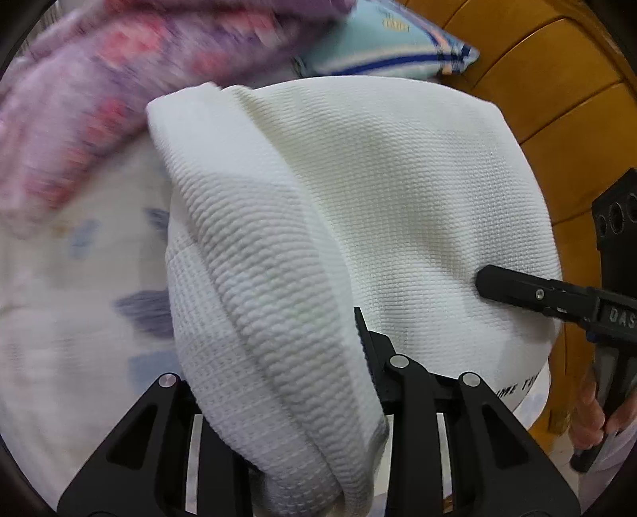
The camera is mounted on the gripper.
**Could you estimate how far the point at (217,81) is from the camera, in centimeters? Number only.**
25.5

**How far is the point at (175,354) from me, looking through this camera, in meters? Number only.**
0.218

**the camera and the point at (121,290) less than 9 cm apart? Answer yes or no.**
No.

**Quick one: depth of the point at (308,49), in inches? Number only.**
12.9

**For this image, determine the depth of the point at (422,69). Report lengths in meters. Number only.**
0.358

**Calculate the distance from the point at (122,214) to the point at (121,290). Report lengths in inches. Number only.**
4.0

